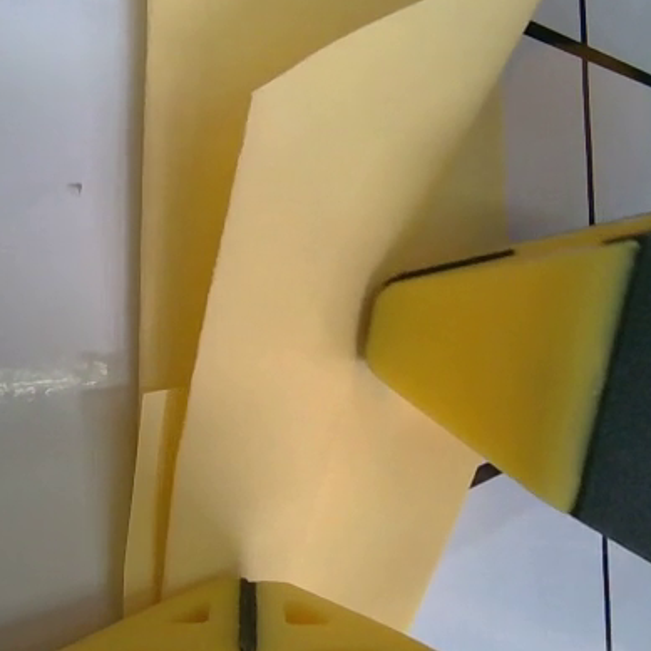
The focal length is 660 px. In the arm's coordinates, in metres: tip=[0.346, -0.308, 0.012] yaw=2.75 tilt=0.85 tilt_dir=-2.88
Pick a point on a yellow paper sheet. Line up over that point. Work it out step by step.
Yellow paper sheet: pixel (317, 482)
Where the gripper would land: (227, 606)
Gap right in the picture: about 0.019 m
Gap up in the picture: about 0.017 m
Picture right, in the arm's axes = (cos(yaw), sin(yaw)) = (cos(2.75), sin(2.75)) = (-0.924, 0.382)
Picture up, in the arm's axes = (-sin(yaw), cos(yaw)) = (-0.382, -0.924)
Move = gap right * picture right + gap up * picture up = 0.019 * (-0.924, 0.382) + 0.017 * (-0.382, -0.924) = (-0.024, -0.008) m
Target = tip + move = (0.346, -0.308) + (-0.024, -0.008) = (0.322, -0.316) m
Distance to move = sqrt((-0.024)^2 + (-0.008)^2) = 0.025 m
Lined up before the move (within 0.02 m)? 0.025 >= 0.02, so no
